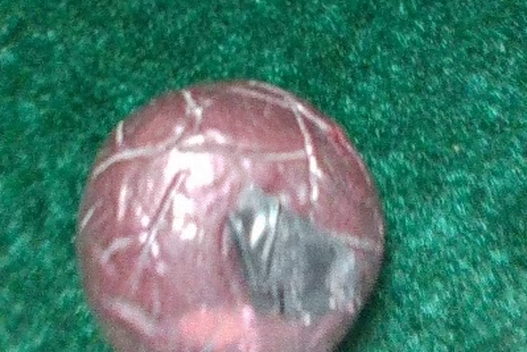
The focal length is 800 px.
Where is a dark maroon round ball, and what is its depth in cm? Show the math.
Pixel: (230, 245)
Edges: (81, 267), (379, 208)
Size in the image = √((379 − 81)² + (267 − 208)²) = 304 px
Real size ≈ 5.6 cm
Distance = focal length × real size / size in the image = 800 × 5.6 / 304 = 14.7 cm
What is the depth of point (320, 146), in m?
0.148
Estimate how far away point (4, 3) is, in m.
0.189
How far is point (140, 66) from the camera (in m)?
0.191
